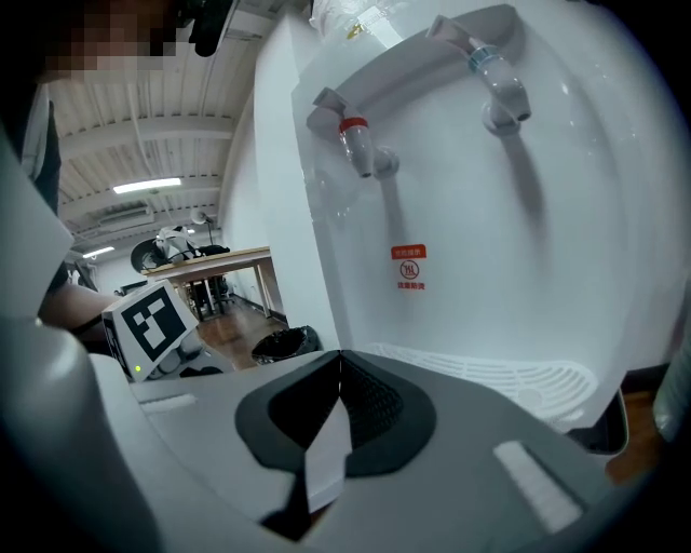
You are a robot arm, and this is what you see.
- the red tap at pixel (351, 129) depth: 4.0 in
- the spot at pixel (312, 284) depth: 21.0 in
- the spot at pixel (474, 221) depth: 3.9 in
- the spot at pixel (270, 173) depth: 24.9 in
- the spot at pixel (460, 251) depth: 4.3 in
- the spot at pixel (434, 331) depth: 5.3 in
